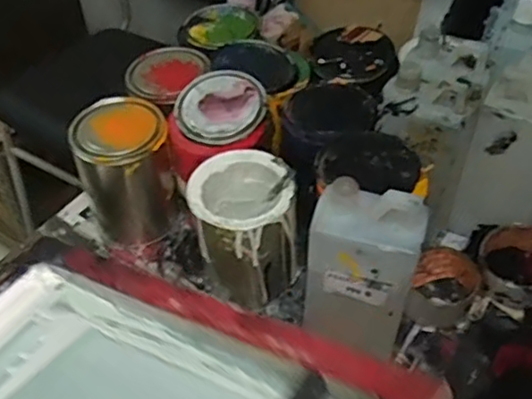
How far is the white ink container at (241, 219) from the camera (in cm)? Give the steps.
Endpoints: (244, 149), (245, 308)
True size: about 17.9 cm
Size in the image = sqrt((245 - 244)^2 + (308 - 149)^2) = 159 px
Focal length: about 620 px
Depth = focal length * true size / size in the image = 620 * 17.9 / 159 = 69.8 cm
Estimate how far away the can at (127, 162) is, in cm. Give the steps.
Endpoints: (123, 96), (123, 246)
True size: about 18.1 cm
Size in the image = 246 - 96 = 150 px
Depth = focal length * true size / size in the image = 620 * 18.1 / 150 = 74.8 cm
